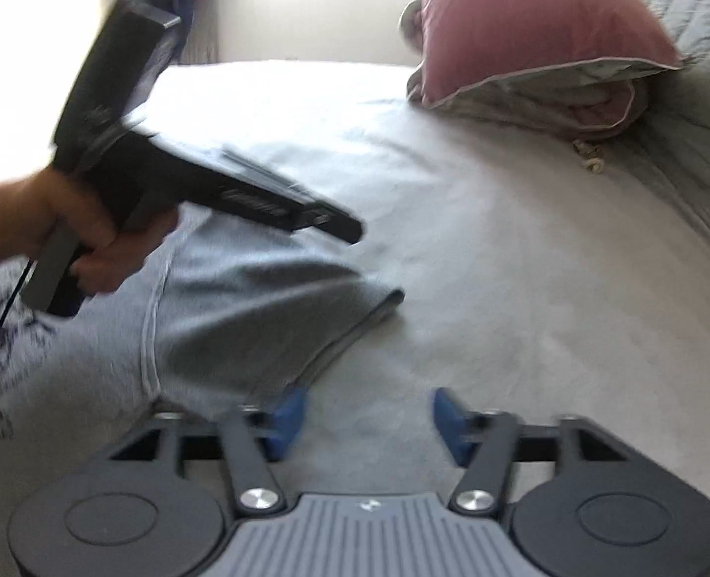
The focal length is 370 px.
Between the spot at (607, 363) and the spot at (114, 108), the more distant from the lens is the spot at (607, 363).
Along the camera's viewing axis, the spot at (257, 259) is 9.6 inches out.
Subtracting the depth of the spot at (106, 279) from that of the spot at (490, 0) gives 8.0 inches.
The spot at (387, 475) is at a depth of 5.5 inches.
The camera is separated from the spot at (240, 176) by 6.4 inches.
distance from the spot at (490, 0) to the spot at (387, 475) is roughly 22.1 inches
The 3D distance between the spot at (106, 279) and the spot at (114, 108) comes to 3.5 inches.
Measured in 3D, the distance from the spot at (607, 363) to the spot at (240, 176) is 8.8 inches.
